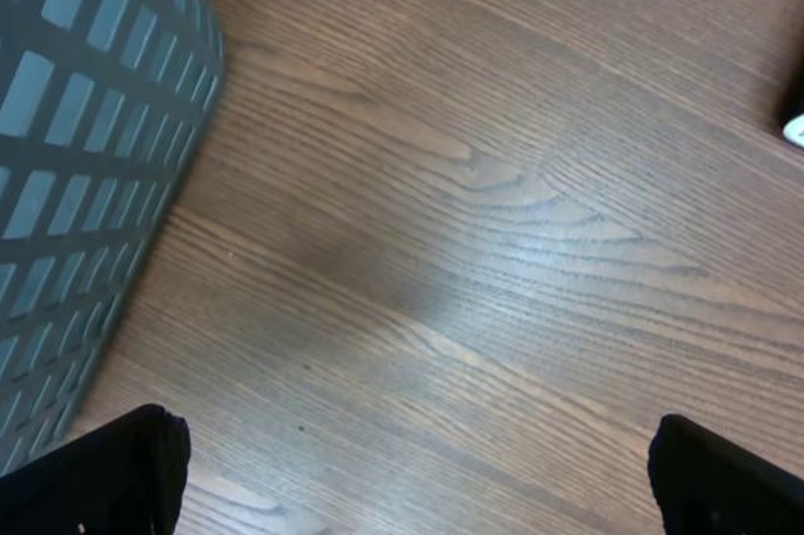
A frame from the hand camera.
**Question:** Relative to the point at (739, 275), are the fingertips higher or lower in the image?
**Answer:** Lower.

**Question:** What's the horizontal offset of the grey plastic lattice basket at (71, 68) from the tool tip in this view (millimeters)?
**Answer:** 115 millimeters to the left.

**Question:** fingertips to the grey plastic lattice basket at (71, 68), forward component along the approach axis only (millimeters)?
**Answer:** Roughly 106 millimeters.

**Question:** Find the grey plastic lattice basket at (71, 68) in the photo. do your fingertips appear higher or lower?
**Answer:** Lower.

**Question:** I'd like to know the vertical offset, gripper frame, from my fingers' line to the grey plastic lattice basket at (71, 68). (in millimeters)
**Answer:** 57 millimeters up.

